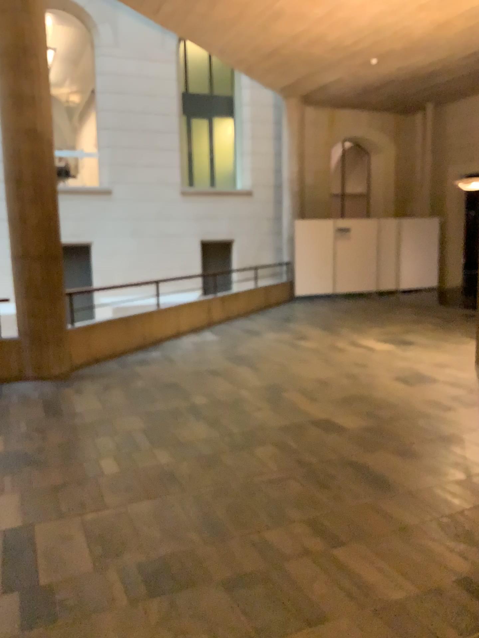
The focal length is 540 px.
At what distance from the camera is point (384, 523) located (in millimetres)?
2883

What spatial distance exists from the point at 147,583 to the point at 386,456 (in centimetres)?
196

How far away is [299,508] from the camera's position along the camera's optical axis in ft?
10.1

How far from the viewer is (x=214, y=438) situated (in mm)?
4156

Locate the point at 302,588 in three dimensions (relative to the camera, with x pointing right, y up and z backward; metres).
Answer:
(0.27, -1.20, -2.38)

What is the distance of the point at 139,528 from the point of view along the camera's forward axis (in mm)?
2906

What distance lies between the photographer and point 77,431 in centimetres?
436

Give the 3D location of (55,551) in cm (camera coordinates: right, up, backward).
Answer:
(-93, -118, -272)

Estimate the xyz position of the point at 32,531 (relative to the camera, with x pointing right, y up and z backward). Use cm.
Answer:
(-112, -115, -291)

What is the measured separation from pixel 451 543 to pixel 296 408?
218 centimetres

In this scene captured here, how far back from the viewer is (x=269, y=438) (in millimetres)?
4129

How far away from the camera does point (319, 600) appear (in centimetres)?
230

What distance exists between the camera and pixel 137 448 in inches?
157

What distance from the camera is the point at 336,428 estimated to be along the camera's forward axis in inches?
169

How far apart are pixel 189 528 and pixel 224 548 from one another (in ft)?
0.90

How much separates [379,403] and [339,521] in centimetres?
205
